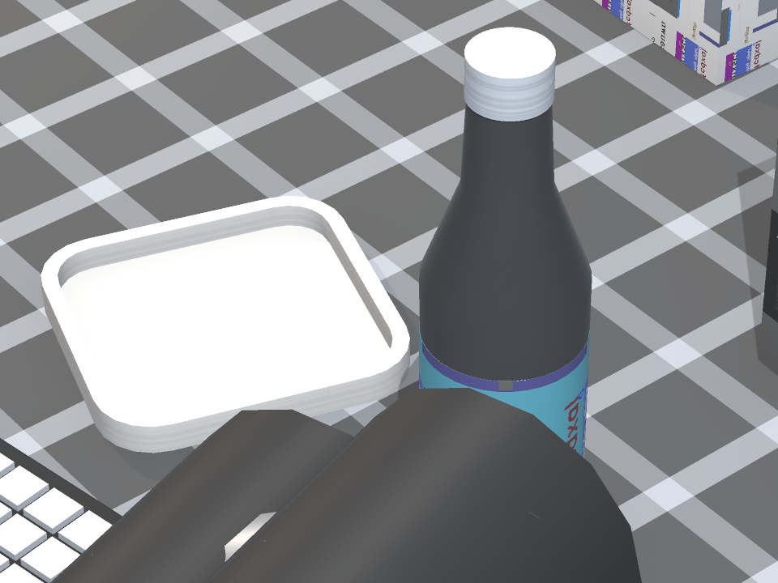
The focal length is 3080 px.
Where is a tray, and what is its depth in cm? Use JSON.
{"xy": [223, 321], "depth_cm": 126.1}
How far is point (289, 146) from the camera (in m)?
1.36
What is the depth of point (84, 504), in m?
1.16
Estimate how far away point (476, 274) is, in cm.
104.0
